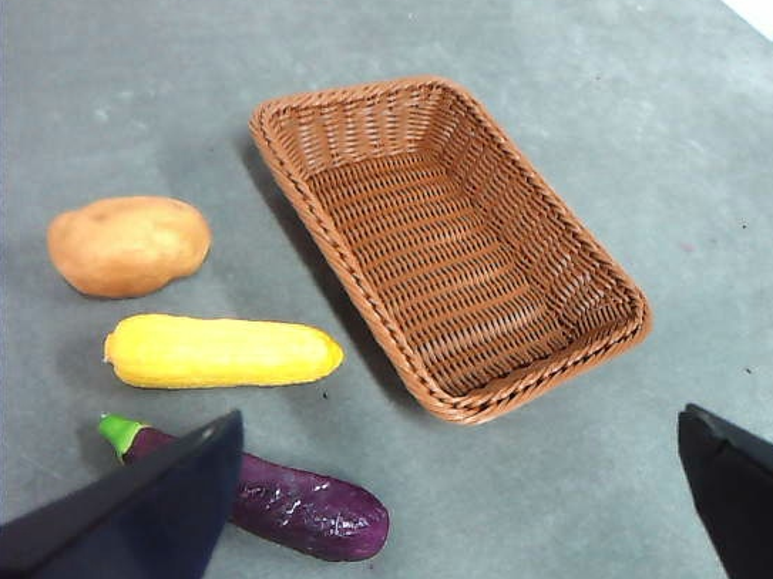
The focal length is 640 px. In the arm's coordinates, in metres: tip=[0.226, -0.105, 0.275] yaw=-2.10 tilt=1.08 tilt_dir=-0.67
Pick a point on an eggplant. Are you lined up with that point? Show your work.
Eggplant: pixel (289, 502)
Going straight down, the gripper lands: below the image
Offset right in the image ≈ -0.038 m
Offset up in the image ≈ 0.074 m
Image right, in the arm's axes = (cos(yaw), sin(yaw)) = (cos(-2.10), sin(-2.10)) = (-0.505, -0.863)
Image up, in the arm's axes = (-sin(yaw), cos(yaw)) = (0.863, -0.505)
Move = offset right × image right + offset up × image up = -0.038 × (-0.505, -0.863) + 0.074 × (0.863, -0.505) = (0.083, -0.005) m
Target = tip + move = (0.226, -0.105) + (0.083, -0.005) = (0.309, -0.110) m
Length of the move = √(0.083² + (-0.005)²) = 0.083 m
Lined up (within 0.02 m)? 0.083 ≥ 0.02, so no
